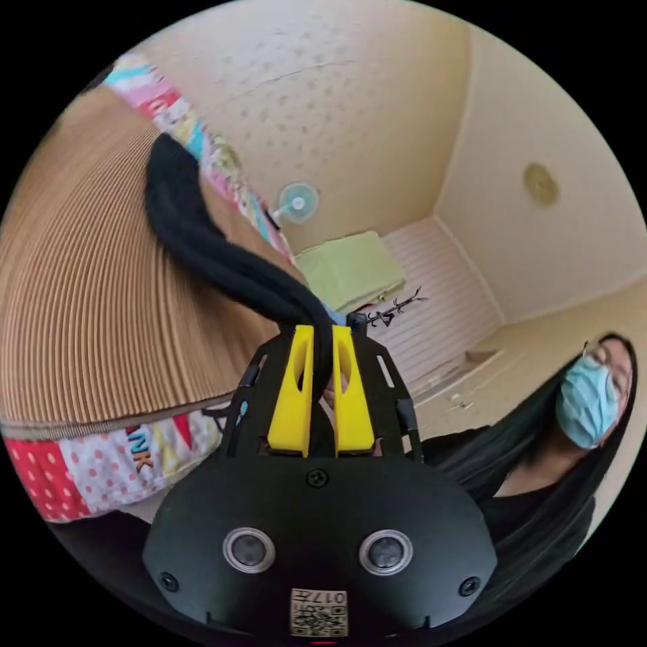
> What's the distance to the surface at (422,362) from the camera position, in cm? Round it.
279
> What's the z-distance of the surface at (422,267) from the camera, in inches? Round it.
114
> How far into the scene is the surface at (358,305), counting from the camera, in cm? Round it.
262
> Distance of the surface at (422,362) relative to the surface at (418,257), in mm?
1772
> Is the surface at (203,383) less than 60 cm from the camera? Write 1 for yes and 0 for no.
1
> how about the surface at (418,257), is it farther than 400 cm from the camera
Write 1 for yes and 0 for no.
0
